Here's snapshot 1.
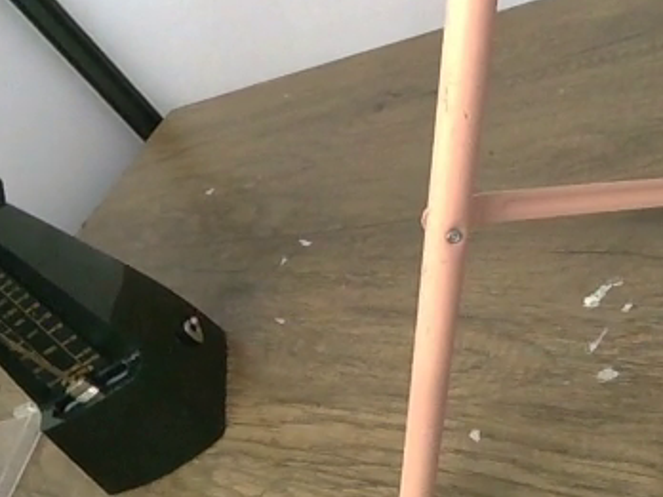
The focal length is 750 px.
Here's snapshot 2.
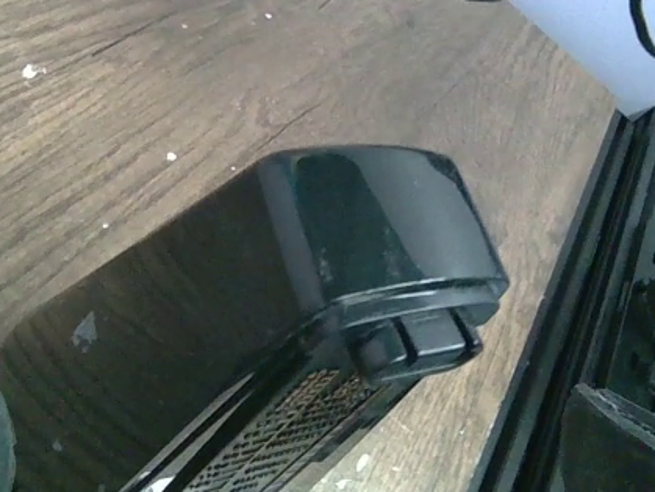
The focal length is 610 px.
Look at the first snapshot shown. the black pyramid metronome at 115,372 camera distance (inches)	16.7
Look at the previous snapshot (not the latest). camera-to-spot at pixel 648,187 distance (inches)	10.2
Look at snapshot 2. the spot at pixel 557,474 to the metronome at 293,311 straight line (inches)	12.4
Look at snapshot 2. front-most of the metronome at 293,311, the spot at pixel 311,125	metronome at 293,311
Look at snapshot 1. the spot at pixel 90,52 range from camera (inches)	34.8
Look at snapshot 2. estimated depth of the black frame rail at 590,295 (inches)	17.4
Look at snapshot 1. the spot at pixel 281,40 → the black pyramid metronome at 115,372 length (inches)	16.7
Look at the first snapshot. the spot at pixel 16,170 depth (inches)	32.9
